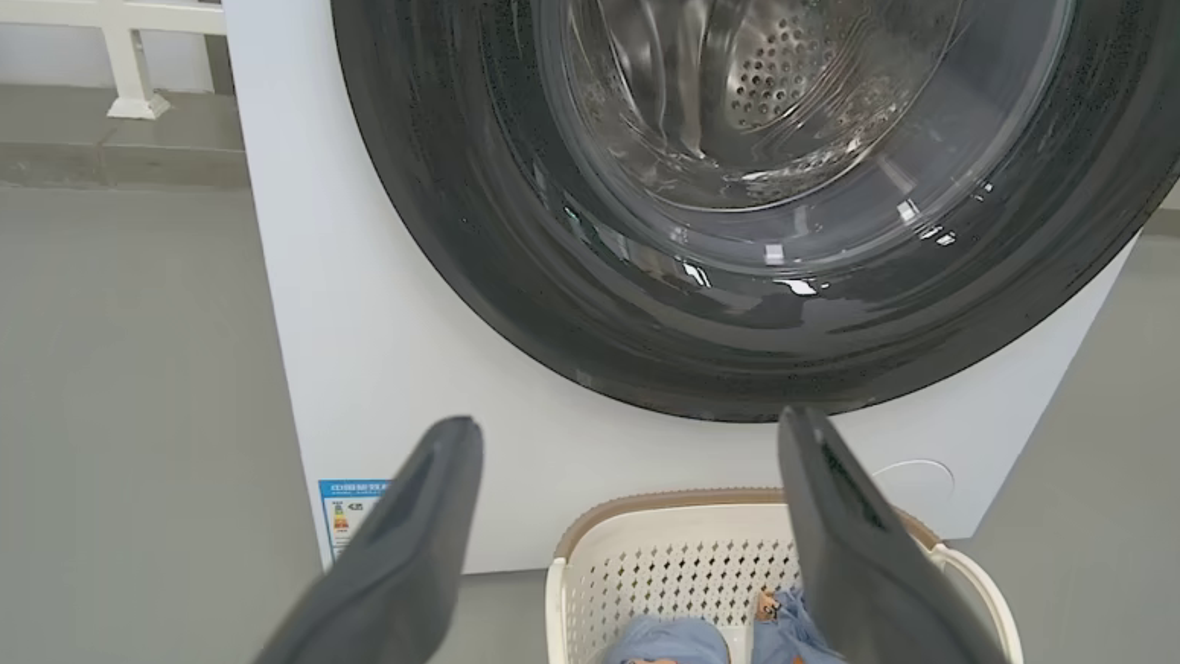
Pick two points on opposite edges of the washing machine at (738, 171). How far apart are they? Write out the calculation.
True size ≈ 51.9 cm
Endpoints: (250, 171), (1179, 171)
Apparent size = 1179 − 250 = 929 px
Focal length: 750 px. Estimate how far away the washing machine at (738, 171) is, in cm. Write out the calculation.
Depth = focal length × true size ÷ apparent size = 750 × 51.9 ÷ 929 = 41.9 cm
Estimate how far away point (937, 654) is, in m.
0.07
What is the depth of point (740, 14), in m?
0.44
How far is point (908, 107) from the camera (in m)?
0.48
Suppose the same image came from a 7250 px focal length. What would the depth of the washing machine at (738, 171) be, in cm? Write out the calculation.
Depth = focal length × true size ÷ apparent size = 7250 × 51.9 ÷ 929 = 405.0 cm
